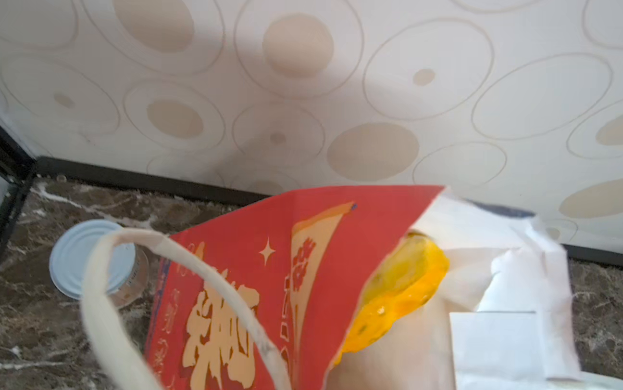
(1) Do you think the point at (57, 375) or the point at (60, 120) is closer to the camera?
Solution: The point at (57, 375).
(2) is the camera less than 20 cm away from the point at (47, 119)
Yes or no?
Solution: No.
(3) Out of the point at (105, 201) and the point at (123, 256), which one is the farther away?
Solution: The point at (105, 201).
